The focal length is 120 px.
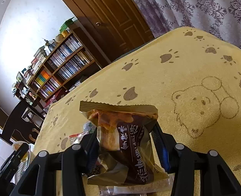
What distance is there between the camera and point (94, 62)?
1.710 meters

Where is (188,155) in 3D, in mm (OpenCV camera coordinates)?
(45, 39, 64)

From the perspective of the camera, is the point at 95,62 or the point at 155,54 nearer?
the point at 155,54

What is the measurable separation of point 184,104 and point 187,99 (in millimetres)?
11

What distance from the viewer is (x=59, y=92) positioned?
1827 mm

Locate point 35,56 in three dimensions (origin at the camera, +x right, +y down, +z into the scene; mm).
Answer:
(-1415, -663, 1507)

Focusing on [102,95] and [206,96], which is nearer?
[206,96]

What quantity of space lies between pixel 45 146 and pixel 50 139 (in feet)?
0.155

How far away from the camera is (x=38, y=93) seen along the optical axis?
2143 millimetres

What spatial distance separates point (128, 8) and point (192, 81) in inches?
60.52

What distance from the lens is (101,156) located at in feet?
0.288

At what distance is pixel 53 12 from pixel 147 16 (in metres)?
1.410

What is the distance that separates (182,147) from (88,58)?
1.700m

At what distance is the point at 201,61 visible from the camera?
0.206 metres

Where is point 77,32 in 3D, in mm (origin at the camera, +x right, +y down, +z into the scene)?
(-601, -866, 1356)

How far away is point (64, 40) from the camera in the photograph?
53.63 inches

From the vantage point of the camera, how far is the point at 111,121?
0.095m

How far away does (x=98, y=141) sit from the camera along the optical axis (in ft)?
0.301

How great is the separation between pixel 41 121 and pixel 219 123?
3.964 m

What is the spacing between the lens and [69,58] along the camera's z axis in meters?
1.560

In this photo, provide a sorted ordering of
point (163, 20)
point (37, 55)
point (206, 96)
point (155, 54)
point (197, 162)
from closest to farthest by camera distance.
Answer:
1. point (197, 162)
2. point (206, 96)
3. point (155, 54)
4. point (163, 20)
5. point (37, 55)

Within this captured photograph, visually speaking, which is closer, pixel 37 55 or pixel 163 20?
pixel 163 20

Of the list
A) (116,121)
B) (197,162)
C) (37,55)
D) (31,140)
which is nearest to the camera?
(197,162)
